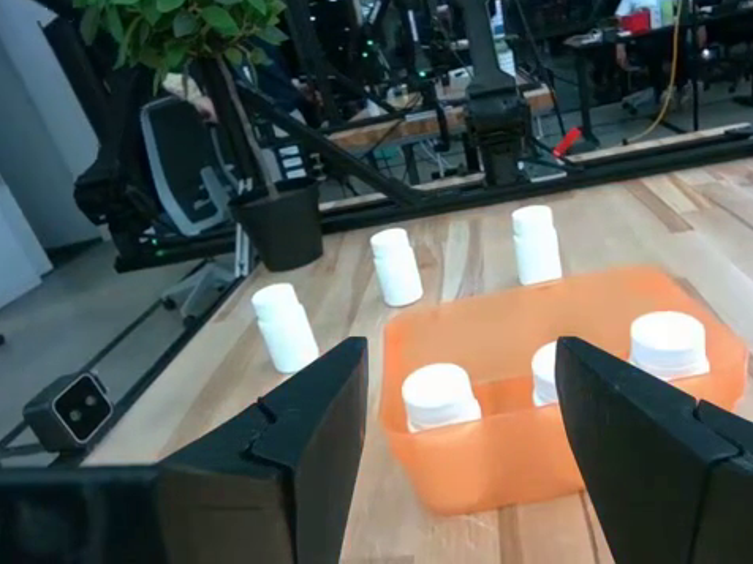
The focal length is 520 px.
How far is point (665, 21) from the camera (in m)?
3.225
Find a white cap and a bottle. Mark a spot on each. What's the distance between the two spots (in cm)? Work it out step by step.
White cap: pixel (668, 332), depth ≈ 26.3 cm
Bottle: pixel (280, 313), depth ≈ 42.9 cm
Gap in the image plane ≈ 24.5 cm
Depth gap = 42.9 − 26.3 = 16.6 cm
Total distance = √(gap in the image plane² + depth gap²) = √(24.5² + 16.6²) = 29.6 cm
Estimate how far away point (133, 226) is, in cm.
82.1
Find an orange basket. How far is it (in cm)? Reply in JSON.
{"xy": [484, 463], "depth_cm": 25.5}
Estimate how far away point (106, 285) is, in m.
3.542
